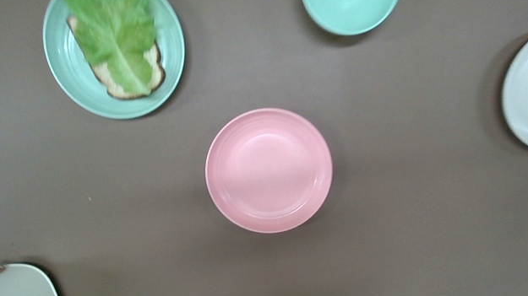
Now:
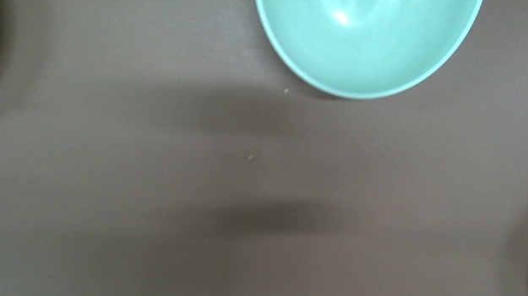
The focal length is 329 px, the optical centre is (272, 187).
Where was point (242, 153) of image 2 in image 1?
[309, 87]
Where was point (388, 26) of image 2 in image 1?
[364, 0]
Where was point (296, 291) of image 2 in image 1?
[358, 164]
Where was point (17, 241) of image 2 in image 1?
[199, 170]
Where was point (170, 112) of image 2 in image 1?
[268, 75]
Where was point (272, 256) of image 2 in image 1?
[339, 144]
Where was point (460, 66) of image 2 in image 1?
[408, 10]
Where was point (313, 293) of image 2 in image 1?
[369, 162]
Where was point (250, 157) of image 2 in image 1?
[313, 88]
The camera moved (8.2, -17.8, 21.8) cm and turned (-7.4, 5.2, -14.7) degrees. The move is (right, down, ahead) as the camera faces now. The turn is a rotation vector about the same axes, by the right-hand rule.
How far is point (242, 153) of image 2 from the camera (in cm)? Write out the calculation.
Same point in image 1: (309, 87)
Lens distortion: small
Corrected for the turn = (309, 87) rotated by (7.4, -5.2, 14.7) degrees = (311, 50)
Parallax in y = 50 − 153 = -103 px
Pixels from centre = 50 − 187 = -137 px
Depth = (focal length × move down − pixels from centre × move ahead) / parallax = (329 × (-17.8) − (-137) × 21.8) / (-103) = (-5856.2 − (-2986.6)) / (-103) = -2869.6 / (-103) = 27.9 cm
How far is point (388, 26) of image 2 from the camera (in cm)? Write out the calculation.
Same point in image 1: (364, 0)
Lens distortion: small
Corrected for the turn = (364, 0) rotated by (7.4, -5.2, 14.7) degrees = (391, -26)
Parallax in y = -26 − 26 = -52 px
Pixels from centre = -26 − 187 = -213 px
Depth = (focal length × move down − pixels from centre × move ahead) / parallax = (329 × (-17.8) − (-213) × 21.8) / (-52) = (-5856.2 − (-4643.4)) / (-52) = -1212.8 / (-52) = 23.3 cm
